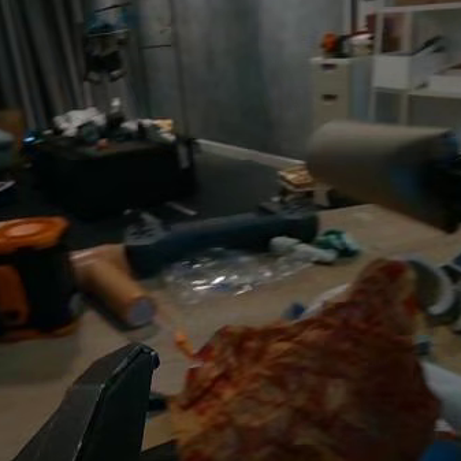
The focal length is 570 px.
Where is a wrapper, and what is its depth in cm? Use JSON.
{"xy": [313, 400], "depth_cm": 29.1}
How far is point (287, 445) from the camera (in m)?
0.29
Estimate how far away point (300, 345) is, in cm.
29.9
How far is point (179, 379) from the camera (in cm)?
39.6
